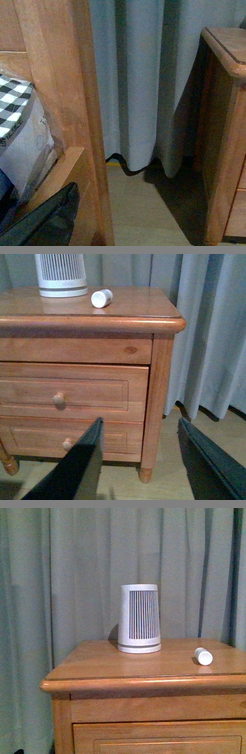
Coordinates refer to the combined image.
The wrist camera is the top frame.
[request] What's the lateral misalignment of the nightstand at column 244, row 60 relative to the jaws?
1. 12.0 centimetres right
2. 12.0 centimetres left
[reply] 1.
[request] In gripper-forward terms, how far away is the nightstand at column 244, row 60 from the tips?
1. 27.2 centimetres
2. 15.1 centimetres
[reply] 1.
